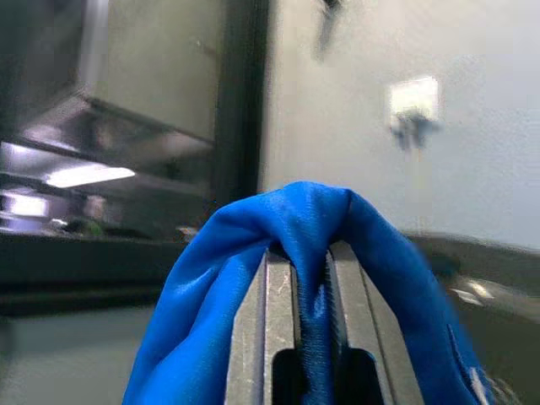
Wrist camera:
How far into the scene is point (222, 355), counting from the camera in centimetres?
8.3
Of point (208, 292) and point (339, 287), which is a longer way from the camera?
point (208, 292)
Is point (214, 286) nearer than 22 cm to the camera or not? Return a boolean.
True
